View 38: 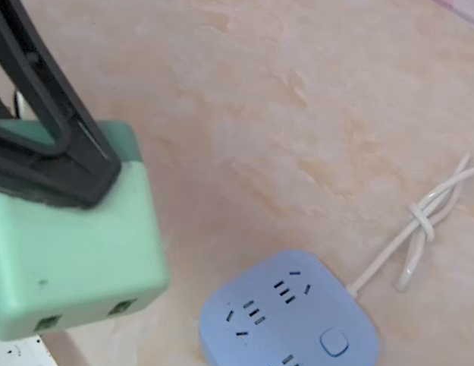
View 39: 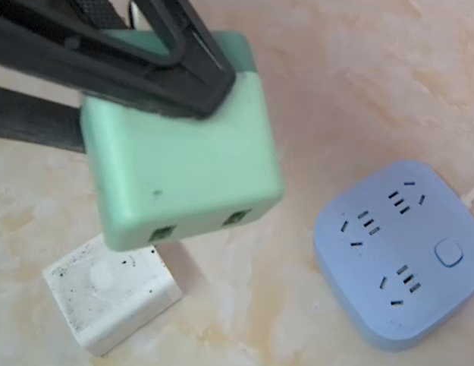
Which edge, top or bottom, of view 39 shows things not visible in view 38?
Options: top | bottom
bottom

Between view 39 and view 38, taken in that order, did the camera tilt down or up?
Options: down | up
up

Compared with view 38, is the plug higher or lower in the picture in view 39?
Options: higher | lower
higher

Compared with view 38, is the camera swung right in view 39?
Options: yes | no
no

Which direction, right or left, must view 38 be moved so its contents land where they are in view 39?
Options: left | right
right

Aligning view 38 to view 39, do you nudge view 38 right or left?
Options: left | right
right

